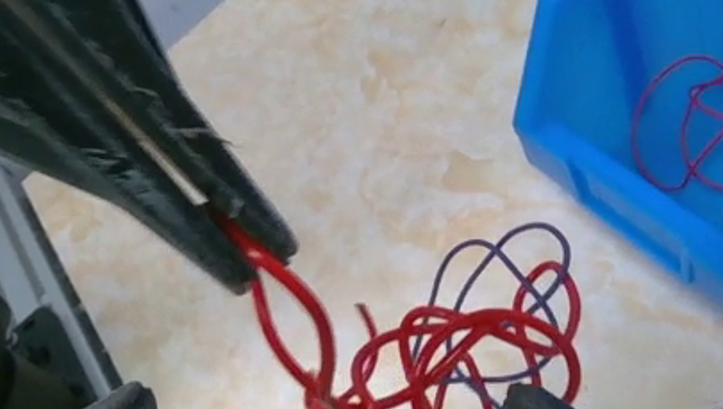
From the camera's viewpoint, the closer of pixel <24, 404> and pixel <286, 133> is pixel <24, 404>.
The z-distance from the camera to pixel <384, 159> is 495 millimetres.
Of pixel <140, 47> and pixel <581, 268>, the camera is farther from pixel <581, 268>.
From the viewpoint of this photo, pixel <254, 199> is 121 millimetres away.
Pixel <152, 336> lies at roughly 493 millimetres from the camera.
